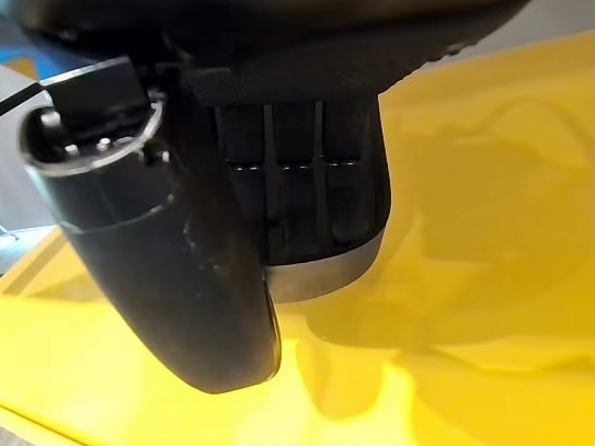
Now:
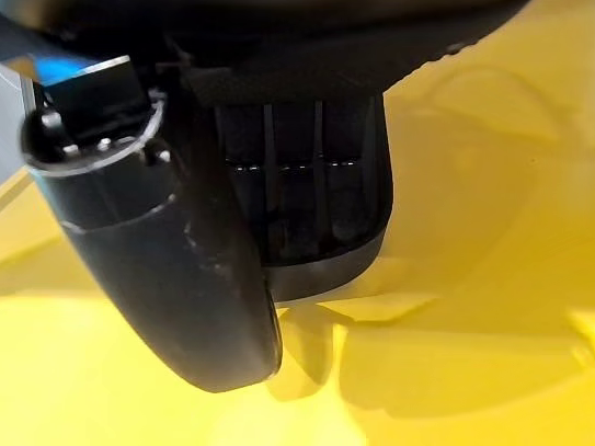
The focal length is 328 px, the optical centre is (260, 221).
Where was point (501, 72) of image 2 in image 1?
[490, 133]
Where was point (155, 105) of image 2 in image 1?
on the gripper
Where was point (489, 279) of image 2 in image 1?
[442, 316]
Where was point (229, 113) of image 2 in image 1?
on the gripper
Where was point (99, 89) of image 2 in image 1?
on the gripper
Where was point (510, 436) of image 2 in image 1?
[433, 427]
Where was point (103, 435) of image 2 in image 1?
[163, 409]
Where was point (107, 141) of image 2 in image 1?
on the gripper
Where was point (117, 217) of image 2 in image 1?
on the gripper
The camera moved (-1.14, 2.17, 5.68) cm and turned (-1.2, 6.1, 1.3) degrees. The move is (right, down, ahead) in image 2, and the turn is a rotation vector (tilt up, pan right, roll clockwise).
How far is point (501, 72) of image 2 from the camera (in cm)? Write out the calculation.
Match in image 1: (490, 133)
Lens distortion: small
Without the rotation = (490, 133) rotated by (1.2, -6.1, -1.3) degrees = (441, 127)
Shift in x = 441 - 501 = -60 px
Pixels from centre = 441 - 260 = 181 px
Depth = (focal length · move right - pixels from centre · move ahead) / shift = (328 · (-1.14) - 181 · 5.68) / (-60) = (-373.92 - 1028.08) / (-60) = -1402 / (-60) = 23.4 cm
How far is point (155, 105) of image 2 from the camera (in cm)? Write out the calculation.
Match in image 1: it moves with the camera, so can't triangulate
Estimated depth ≈ 5.9 cm
